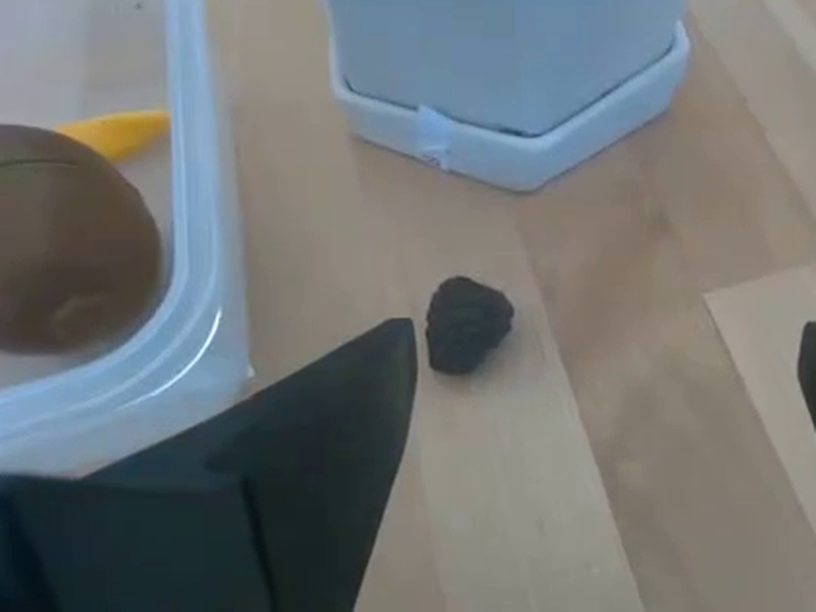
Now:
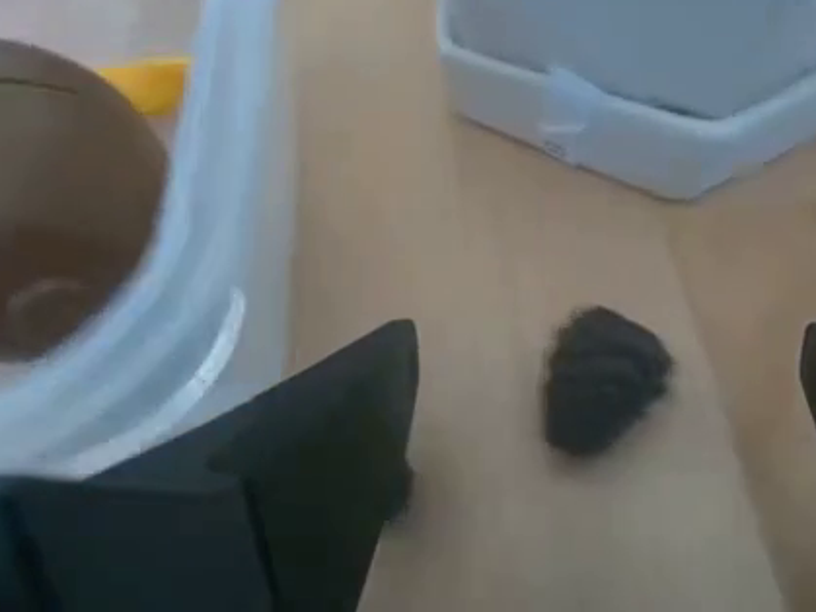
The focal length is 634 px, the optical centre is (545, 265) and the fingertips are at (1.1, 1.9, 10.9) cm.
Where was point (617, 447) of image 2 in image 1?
[482, 368]
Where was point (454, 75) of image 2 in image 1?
[351, 112]
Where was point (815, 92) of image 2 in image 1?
[610, 107]
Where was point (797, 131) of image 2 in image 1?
[606, 133]
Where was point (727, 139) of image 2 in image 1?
[552, 147]
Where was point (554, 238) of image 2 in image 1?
[433, 228]
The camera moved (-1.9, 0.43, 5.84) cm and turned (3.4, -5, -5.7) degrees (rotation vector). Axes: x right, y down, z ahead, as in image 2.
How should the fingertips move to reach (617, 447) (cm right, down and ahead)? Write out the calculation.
Same point in image 1: (482, 368)
Lens distortion: small
With the camera's turn undone = (482, 368) rotated by (-3.4, 5, 5.7) degrees = (525, 402)
Shift in x = 525 - 617 = -92 px
Pixels from centre = 525 - 545 = -20 px
Depth = (focal length * move right - pixels from centre * move ahead) / shift = (634 * (-1.9) - (-20) * 5.84) / (-92) = (-1204.6 - (-116.8)) / (-92) = -1087.8 / (-92) = 11.8 cm
Right of the camera = (x - centre x) * depth / focal length = (617 - 545) * 11.8 / 634 = 1.3 cm
Down from the camera = (y - centre y) * depth / focal length = (447 - 265) * 11.8 / 634 = 3.4 cm
Offset = (right, down, depth) - fingertips = (1.3, 3.4, 11.8) - (1.1, 1.9, 10.9) = (0.2, 1.5, 0.9) cm
Between the fingers? maybe
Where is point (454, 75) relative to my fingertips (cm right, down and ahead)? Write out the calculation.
Same point in image 1: (351, 112)
Lens distortion: small
With the camera's turn undone = (351, 112) rotated by (-3.4, 5, 5.7) degrees = (426, 139)
Shift in y = 139 - 75 = 64 px
Pixels from centre = 139 - 265 = -126 px
Depth = (focal length * move down - pixels from centre * move ahead) / shift = (634 * 0.43 - (-126) * 5.84) / 64 = (272.62 - (-735.84)) / 64 = 1008.46 / 64 = 15.8 cm
Right of the camera = (x - centre x) * depth / focal length = (454 - 545) * 15.8 / 634 = -2.3 cm
Down from the camera = (y - centre y) * depth / focal length = (75 - 265) * 15.8 / 634 = -4.7 cm
Offset = (right, down, depth) - fingertips = (-2.3, -4.7, 15.8) - (1.1, 1.9, 10.9) = (-3.4, -6.6, 4.9) cm
Between the fingers? no
